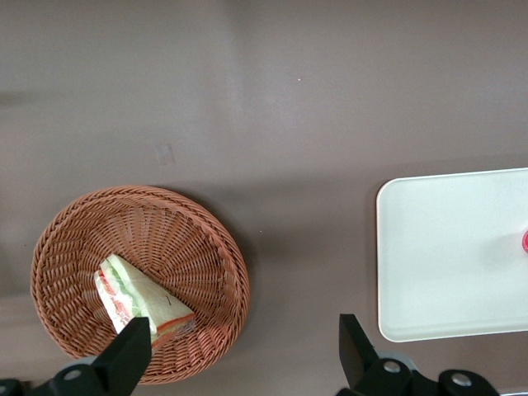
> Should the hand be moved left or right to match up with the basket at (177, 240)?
left
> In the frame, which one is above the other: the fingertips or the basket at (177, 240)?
the basket at (177, 240)
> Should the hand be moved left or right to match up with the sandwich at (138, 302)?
left
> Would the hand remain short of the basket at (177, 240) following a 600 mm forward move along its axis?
no
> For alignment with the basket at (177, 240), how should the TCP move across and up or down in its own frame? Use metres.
left 0.115 m and down 0.053 m
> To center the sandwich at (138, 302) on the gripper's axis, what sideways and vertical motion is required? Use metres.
left 0.149 m and down 0.112 m
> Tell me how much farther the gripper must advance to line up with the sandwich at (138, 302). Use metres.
about 0.225 m
